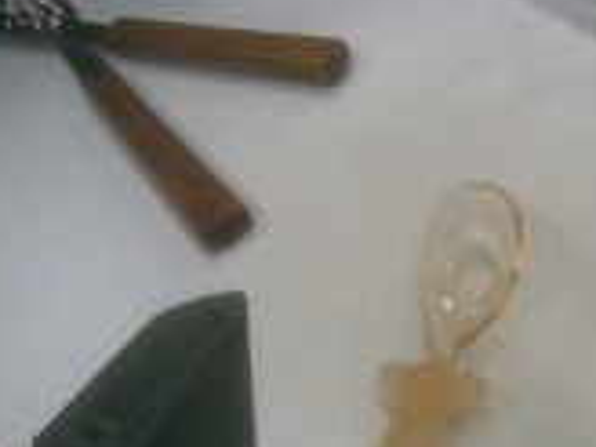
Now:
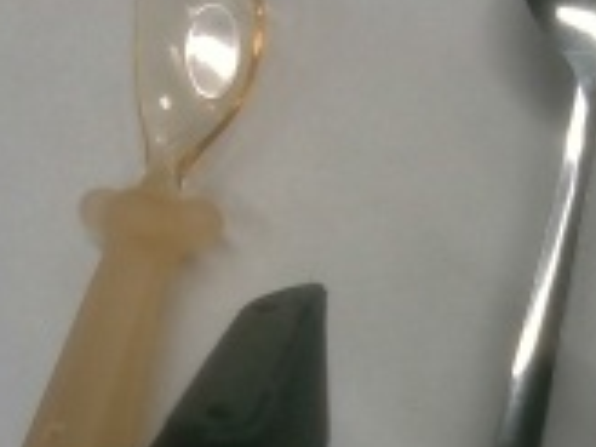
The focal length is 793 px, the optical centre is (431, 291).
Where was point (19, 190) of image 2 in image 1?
[325, 362]
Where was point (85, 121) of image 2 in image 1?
[376, 316]
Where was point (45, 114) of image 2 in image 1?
[346, 309]
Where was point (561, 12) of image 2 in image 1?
out of view
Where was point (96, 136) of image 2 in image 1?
[384, 326]
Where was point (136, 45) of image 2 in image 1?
[415, 264]
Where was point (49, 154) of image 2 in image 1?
[348, 337]
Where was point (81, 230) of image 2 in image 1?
[371, 394]
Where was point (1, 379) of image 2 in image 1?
out of view
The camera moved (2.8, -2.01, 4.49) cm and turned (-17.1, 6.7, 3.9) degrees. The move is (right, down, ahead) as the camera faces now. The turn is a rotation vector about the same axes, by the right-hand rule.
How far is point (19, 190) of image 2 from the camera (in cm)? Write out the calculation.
Same point in image 1: (325, 362)
Lens distortion: small
Without the rotation = (325, 362) rotated by (17.1, -6.7, -3.9) degrees = (222, 132)
Parallax in x = 222 − 19 = 203 px
Pixels from centre = 222 − 431 = -209 px
Depth = (focal length × move right − pixels from centre × move ahead) / parallax = (793 × 2.8 − (-209) × 4.49) / 203 = (2220.4 − (-938.41)) / 203 = 3158.81 / 203 = 15.6 cm
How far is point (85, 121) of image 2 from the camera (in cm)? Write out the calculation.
Same point in image 1: (376, 316)
Lens distortion: small
Without the rotation = (376, 316) rotated by (17.1, -6.7, -3.9) degrees = (271, 80)
Parallax in x = 271 − 85 = 186 px
Pixels from centre = 271 − 431 = -160 px
Depth = (focal length × move right − pixels from centre × move ahead) / parallax = (793 × 2.8 − (-160) × 4.49) / 186 = (2220.4 − (-718.4)) / 186 = 2938.8 / 186 = 15.8 cm
